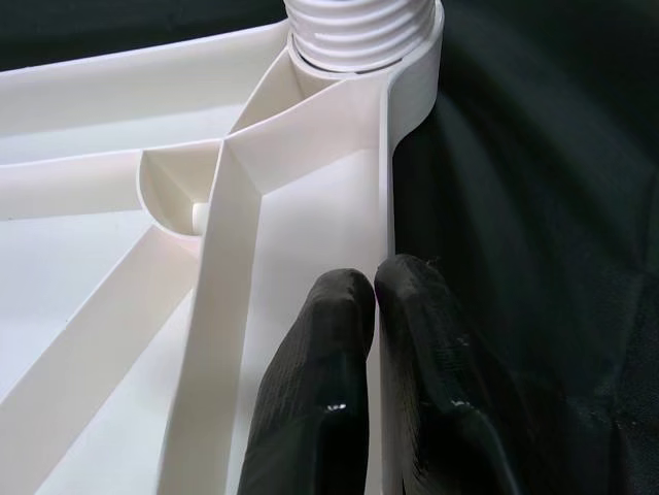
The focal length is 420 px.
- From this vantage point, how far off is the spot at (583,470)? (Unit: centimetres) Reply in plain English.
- The spot at (583,470) has a depth from the camera of 10.8 cm.
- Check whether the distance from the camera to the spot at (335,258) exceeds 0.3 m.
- nope
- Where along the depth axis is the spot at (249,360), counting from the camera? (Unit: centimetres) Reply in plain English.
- From where the picture was taken, the spot at (249,360) is about 14.5 cm away.
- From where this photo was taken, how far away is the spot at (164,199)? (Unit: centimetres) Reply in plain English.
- From where the picture was taken, the spot at (164,199) is about 17.5 cm away.
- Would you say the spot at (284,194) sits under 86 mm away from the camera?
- nope
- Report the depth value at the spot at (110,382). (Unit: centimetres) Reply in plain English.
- The camera sees the spot at (110,382) at a depth of 15.7 cm.
